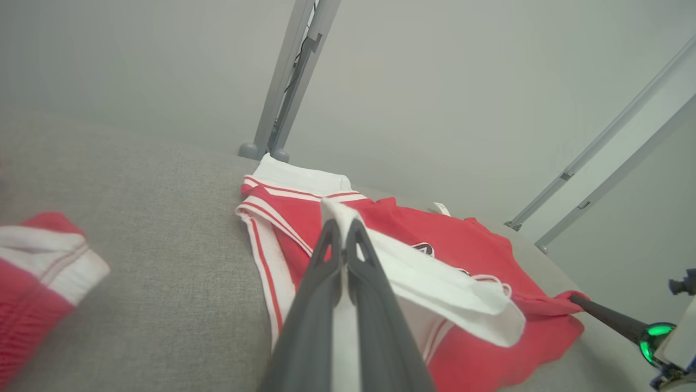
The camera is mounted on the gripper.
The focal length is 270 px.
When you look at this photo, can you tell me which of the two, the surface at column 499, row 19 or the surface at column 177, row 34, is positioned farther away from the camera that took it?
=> I'd go with the surface at column 499, row 19.
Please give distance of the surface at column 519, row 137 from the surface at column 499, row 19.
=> Just about 36.1cm.
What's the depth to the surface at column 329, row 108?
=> Somewhere near 60.5cm.
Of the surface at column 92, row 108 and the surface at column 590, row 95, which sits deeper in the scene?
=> The surface at column 590, row 95 is deeper.
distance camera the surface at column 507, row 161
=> Looks like 85.6cm.
